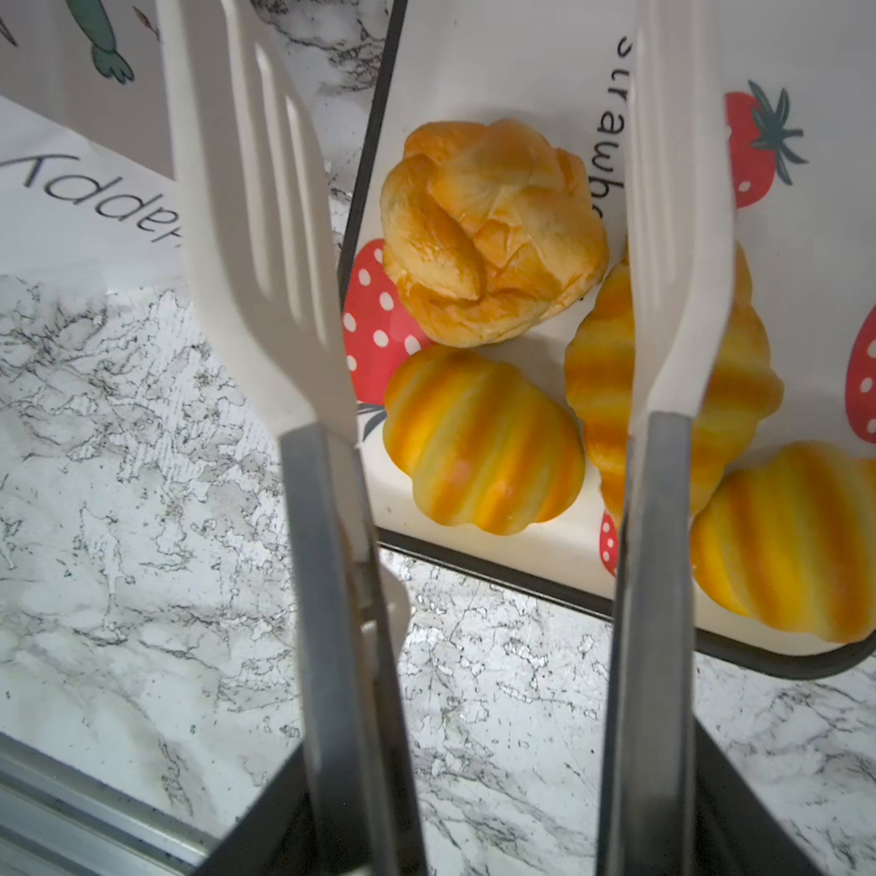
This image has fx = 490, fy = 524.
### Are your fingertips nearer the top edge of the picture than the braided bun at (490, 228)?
no

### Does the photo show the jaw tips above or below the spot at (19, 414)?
below

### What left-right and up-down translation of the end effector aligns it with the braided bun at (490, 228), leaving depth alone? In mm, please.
left: 5, then up: 65

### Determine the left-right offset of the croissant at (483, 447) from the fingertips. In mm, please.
left: 8

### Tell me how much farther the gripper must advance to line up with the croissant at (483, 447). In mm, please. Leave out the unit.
99

